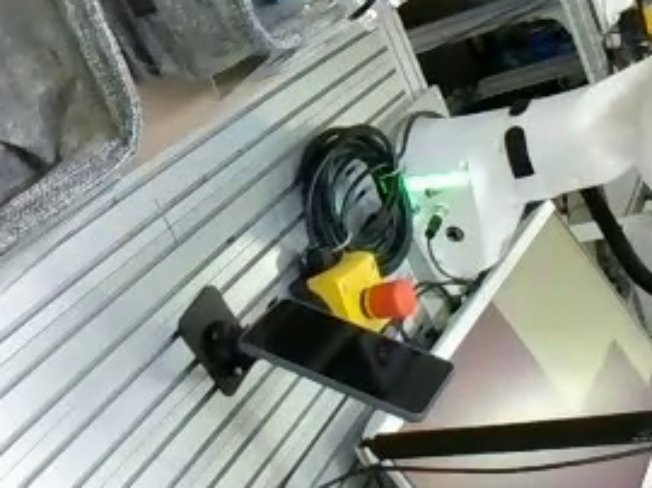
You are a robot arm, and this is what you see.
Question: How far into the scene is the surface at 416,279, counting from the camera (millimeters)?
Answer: ~987 millimeters.

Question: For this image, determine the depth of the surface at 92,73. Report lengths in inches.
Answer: ~16.3 inches.

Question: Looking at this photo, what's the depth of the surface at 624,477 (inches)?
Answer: ~42.5 inches.

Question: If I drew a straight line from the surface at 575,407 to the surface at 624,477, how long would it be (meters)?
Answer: ~0.127 meters.

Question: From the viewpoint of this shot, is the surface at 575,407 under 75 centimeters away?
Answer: No.

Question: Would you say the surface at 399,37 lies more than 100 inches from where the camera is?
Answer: No.

